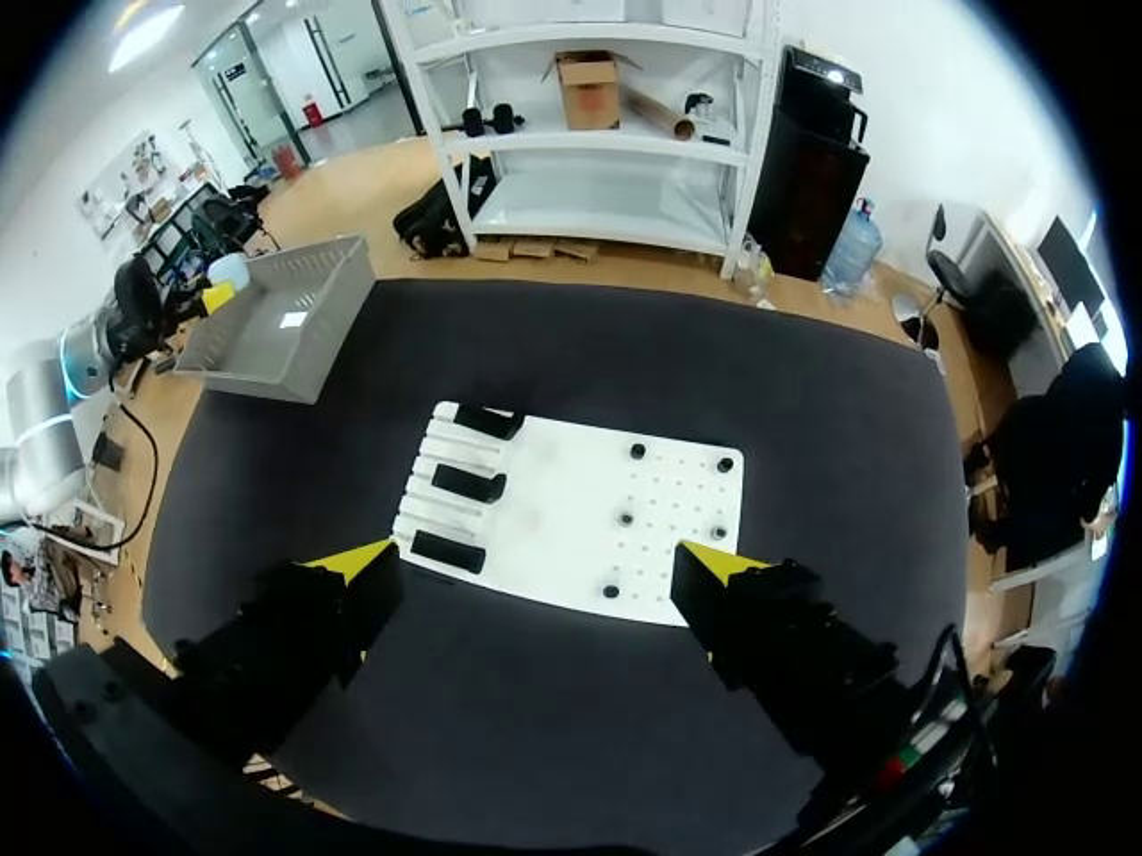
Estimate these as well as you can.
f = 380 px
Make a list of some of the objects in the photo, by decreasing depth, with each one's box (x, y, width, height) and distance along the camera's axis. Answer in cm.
- cardboard box: [473, 237, 39, 25]; 155.4 cm
- cardboard box: [512, 237, 43, 22]; 151.4 cm
- black backpack: [393, 157, 103, 102]; 150.7 cm
- cardboard box: [555, 239, 43, 23]; 147.9 cm
- white metal shelf: [473, 166, 255, 89]; 141.9 cm
- cardboard tube: [621, 86, 75, 55]; 102.3 cm
- white metal shelf: [444, 111, 304, 57]; 96.0 cm
- gray plastic crate: [175, 237, 200, 166]; 47.0 cm
- white pegboard: [393, 403, 351, 223]; 30.3 cm

